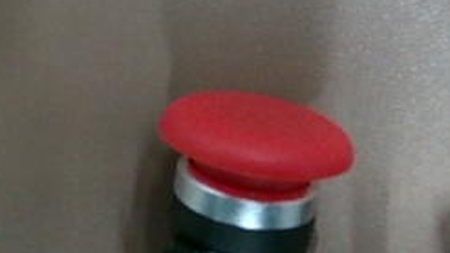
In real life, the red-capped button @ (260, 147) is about 36 millimeters long.
